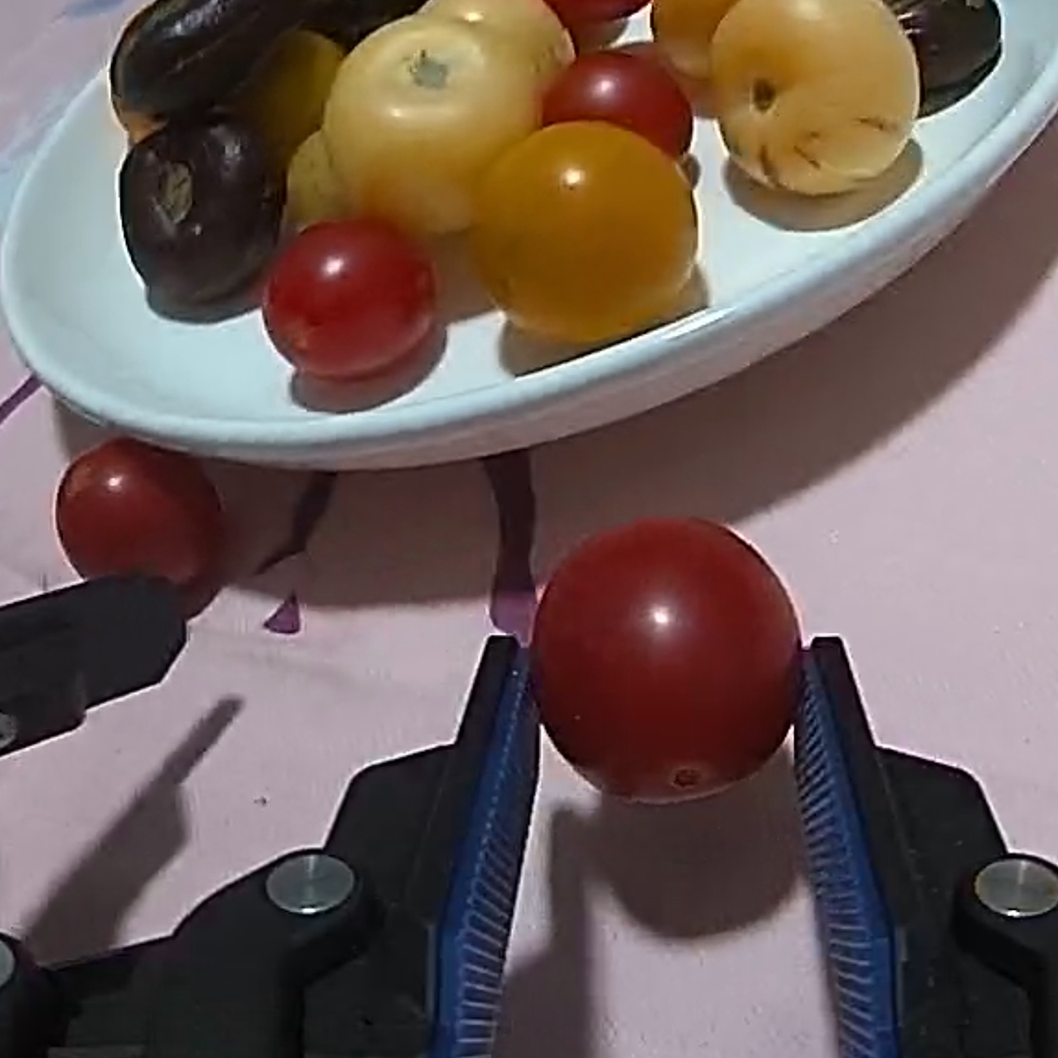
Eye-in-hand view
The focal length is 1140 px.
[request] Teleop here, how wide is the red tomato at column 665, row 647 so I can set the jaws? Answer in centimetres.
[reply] 2.7
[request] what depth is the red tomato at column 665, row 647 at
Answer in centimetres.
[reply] 10.9
